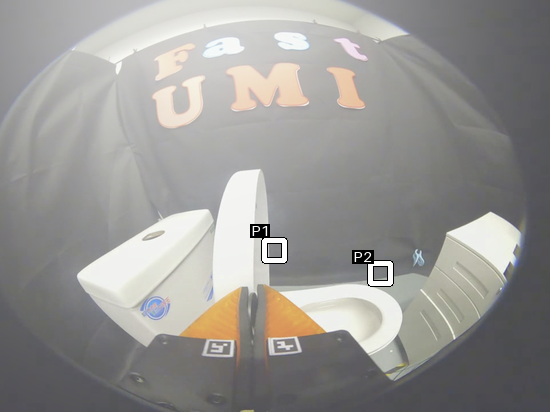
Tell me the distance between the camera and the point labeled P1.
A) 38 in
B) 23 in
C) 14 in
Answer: A
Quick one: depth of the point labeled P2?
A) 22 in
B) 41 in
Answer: B
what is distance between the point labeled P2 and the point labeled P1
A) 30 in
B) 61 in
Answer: A
